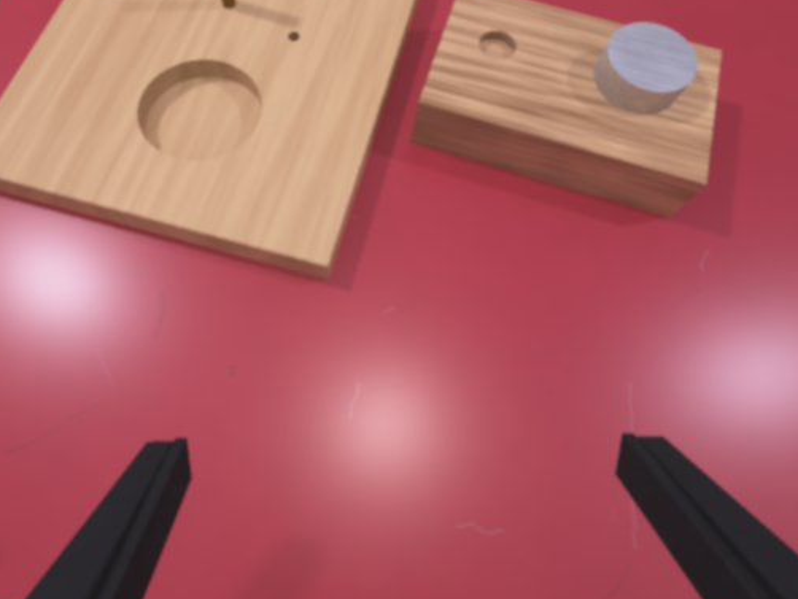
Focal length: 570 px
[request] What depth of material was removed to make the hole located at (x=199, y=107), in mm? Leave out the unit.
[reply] 9
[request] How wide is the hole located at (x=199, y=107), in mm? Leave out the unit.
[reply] 45
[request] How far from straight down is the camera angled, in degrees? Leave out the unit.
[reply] 21
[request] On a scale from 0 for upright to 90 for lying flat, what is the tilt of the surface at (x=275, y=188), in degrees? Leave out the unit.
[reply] 90
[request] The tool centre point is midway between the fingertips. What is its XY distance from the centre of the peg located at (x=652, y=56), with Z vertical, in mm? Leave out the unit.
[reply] 162
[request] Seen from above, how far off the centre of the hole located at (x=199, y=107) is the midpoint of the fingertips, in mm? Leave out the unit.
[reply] 142
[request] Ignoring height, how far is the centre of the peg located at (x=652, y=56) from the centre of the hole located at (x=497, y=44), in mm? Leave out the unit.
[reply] 51
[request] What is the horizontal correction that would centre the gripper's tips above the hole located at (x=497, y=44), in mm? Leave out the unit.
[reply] 154
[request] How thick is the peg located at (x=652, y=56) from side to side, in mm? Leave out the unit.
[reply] 30
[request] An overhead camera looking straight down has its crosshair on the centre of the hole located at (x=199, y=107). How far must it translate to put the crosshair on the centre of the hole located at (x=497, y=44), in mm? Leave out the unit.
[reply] 111
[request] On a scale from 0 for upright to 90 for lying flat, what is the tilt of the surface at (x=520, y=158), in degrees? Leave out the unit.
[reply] 0
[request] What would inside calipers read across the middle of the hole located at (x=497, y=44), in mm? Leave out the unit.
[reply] 14
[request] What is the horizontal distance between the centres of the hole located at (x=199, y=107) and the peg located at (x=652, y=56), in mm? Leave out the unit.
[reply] 157
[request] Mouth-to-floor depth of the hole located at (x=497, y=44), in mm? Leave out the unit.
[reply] 4
